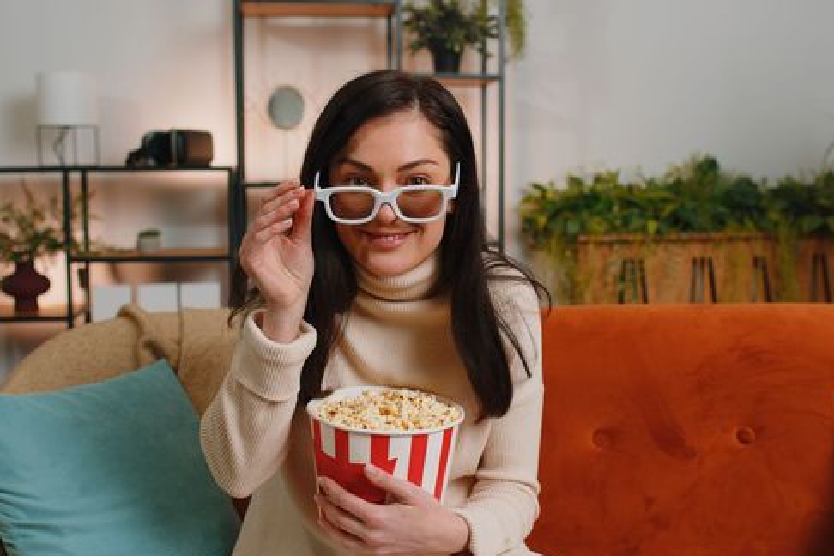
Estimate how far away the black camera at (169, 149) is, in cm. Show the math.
Edges: (127, 155), (213, 155)
Physical span ≈ 29.3 cm
Span in the image = 213 - 127 = 86 px
Focal length ≈ 1050 px
Depth = focal length × physical span / span in the image = 1050 × 29.3 / 86 = 357.7 cm
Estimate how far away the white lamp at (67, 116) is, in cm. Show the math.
Edges: (67, 70), (67, 163)
Physical span ≈ 31.1 cm
Span in the image = 163 - 70 = 93 px
Depth = focal length × physical span / span in the image = 1050 × 31.1 / 93 = 351.1 cm
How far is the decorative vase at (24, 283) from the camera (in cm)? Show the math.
Edges: (6, 275), (37, 311)
Physical span ≈ 16.3 cm
Span in the image = √((37 - 6)² + (311 - 275)²) = 48 px
Depth = focal length × physical span / span in the image = 1050 × 16.3 / 48 = 356.6 cm
